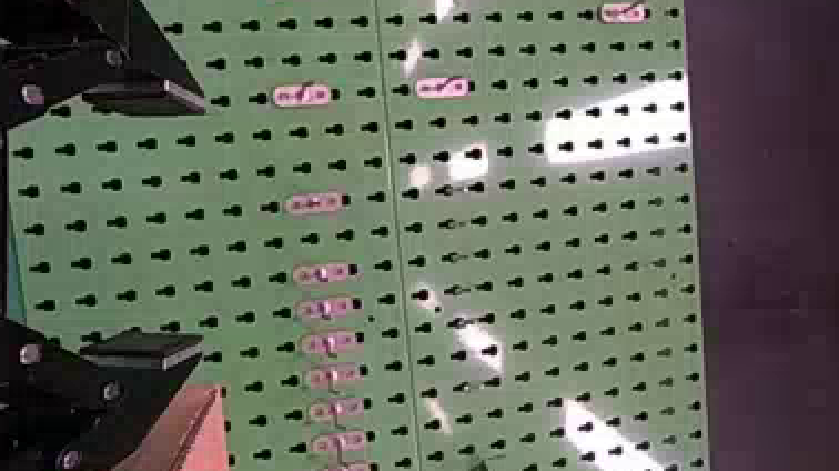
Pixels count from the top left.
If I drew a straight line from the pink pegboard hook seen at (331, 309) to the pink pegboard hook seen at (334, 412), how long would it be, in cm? 14.8cm
